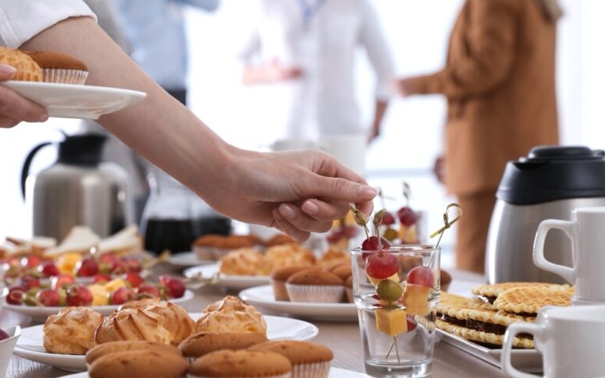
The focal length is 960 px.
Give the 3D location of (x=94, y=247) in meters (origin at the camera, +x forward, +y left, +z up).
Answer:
(2.02, 0.44, -0.12)

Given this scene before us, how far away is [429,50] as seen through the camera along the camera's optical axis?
6980 millimetres

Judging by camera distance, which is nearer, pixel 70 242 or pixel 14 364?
pixel 14 364

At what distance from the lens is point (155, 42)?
437cm

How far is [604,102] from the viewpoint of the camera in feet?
22.4

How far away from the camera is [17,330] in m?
0.92

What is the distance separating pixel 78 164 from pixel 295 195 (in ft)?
4.75

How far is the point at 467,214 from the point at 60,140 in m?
1.96

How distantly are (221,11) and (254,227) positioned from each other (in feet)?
13.4

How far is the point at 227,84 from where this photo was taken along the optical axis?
625 cm

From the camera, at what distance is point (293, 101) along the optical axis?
485cm

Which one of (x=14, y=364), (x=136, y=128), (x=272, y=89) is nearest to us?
(x=14, y=364)

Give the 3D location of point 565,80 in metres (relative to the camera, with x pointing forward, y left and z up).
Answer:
(7.19, -1.95, 0.81)

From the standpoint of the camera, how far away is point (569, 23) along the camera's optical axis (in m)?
7.12

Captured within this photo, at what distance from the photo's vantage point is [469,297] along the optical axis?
4.11 ft

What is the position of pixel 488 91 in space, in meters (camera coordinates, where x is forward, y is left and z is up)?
(3.82, -0.74, 0.39)

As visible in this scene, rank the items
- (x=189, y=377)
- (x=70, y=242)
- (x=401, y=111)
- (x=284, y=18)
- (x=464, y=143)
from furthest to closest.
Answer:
(x=401, y=111) > (x=284, y=18) > (x=464, y=143) > (x=70, y=242) > (x=189, y=377)

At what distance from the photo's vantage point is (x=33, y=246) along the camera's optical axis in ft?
7.01

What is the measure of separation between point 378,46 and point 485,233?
53.0 inches

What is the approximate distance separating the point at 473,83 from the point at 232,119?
2.70 metres

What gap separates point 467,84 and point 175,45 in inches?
56.1

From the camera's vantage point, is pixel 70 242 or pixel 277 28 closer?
pixel 70 242

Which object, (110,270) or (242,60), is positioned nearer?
(110,270)
